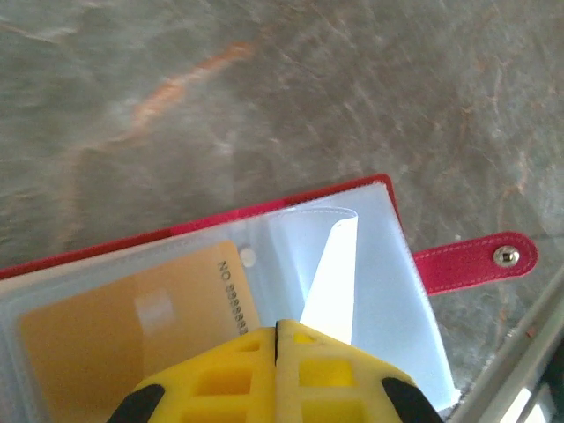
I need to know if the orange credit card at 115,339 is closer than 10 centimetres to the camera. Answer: Yes.
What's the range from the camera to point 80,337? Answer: 8.1 centimetres.
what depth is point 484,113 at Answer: 23.2 centimetres.
